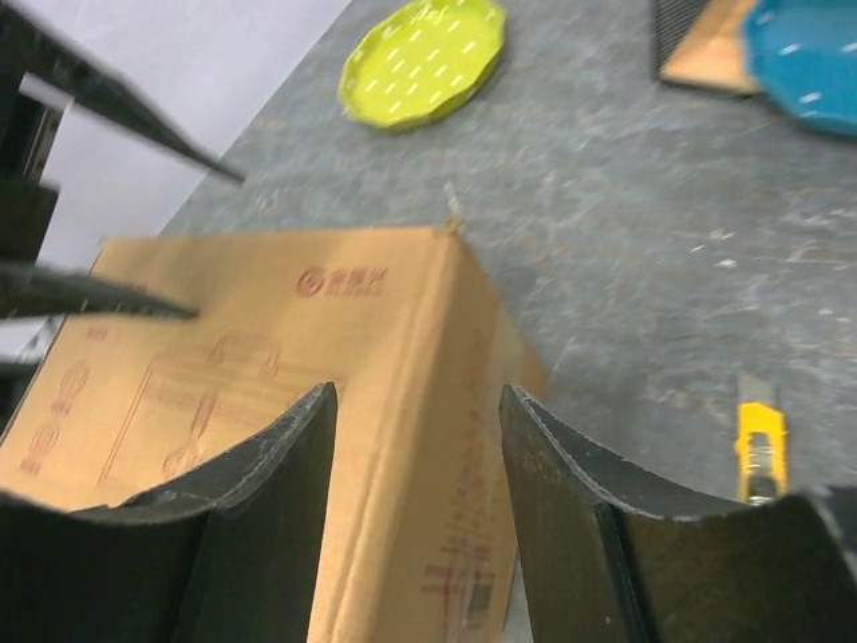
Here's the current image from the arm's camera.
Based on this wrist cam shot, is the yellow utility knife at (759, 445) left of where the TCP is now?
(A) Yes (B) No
(B)
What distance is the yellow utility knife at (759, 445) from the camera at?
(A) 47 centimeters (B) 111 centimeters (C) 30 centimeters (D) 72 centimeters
(C)
